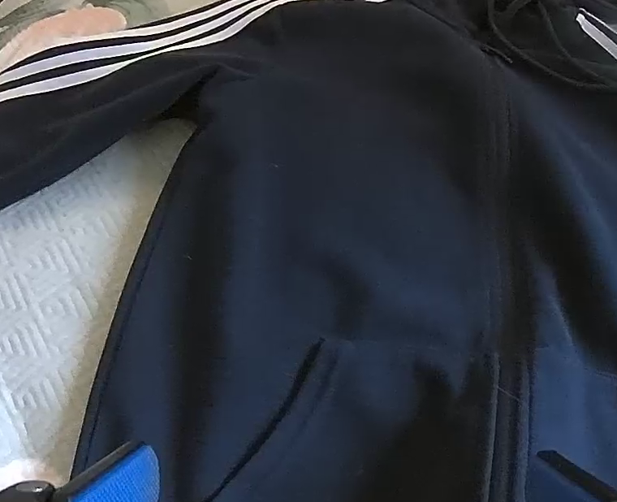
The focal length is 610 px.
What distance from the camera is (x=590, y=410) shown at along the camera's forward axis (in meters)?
0.34

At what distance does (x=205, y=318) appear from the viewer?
1.256 ft

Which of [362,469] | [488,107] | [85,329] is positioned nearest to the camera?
[362,469]

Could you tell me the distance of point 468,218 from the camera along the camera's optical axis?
1.404 ft

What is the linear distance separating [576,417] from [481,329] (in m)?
0.08

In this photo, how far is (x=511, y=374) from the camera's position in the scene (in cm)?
34.5

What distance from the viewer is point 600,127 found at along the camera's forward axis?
48.0 centimetres

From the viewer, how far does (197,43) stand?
0.57 m

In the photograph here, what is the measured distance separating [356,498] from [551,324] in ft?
0.54

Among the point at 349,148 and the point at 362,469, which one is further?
the point at 349,148

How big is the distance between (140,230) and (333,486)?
0.24m

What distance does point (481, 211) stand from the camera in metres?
0.43

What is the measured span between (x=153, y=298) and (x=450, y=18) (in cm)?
41.4

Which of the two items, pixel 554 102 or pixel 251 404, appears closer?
pixel 251 404

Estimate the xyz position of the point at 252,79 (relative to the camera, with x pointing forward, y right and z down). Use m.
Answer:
(0.525, -0.050, -0.150)

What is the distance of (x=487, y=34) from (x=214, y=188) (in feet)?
1.07

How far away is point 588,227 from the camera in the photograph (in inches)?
16.12

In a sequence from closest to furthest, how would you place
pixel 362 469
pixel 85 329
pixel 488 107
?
pixel 362 469 < pixel 85 329 < pixel 488 107

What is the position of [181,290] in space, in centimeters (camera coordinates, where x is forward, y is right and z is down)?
(39.9, -8.3, 2.5)

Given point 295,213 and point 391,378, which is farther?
point 295,213

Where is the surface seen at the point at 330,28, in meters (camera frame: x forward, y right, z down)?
(0.568, 0.019, -0.214)

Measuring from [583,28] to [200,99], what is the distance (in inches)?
14.46

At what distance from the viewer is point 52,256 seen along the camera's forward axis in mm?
454
